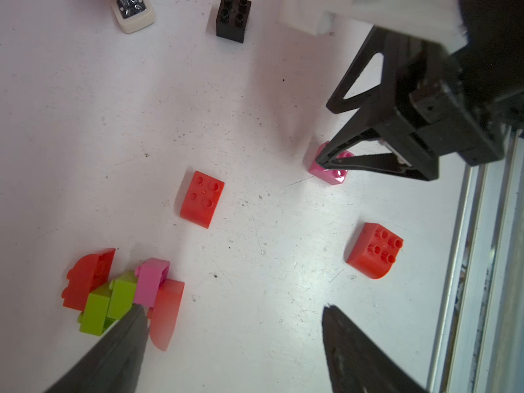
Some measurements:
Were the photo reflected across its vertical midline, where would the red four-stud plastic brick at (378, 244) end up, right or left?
left
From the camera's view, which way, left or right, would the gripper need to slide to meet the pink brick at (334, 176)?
right
